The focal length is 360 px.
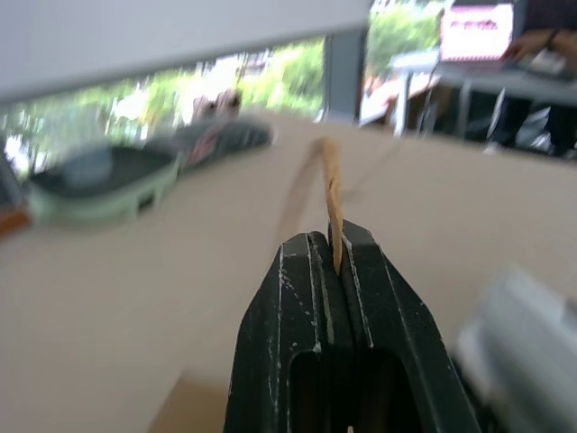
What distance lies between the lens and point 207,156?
1.655 feet

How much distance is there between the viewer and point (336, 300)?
0.216 feet

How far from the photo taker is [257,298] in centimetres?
6.8

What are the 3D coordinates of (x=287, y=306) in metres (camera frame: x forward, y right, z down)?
(0.062, 0.000, 0.016)

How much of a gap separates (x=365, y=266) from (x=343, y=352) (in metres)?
0.019

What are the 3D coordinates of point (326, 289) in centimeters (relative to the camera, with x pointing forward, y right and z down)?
(6.8, 0.7, 1.4)

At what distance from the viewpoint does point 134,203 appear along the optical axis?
1.360 ft

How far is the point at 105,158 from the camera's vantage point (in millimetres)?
455

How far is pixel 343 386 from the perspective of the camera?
0.197 ft

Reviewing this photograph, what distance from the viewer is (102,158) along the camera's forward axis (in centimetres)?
45.4

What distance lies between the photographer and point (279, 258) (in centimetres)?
7.5

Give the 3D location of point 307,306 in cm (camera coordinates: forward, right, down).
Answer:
(6.2, 0.3, 1.6)

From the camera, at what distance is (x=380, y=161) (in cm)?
49.0
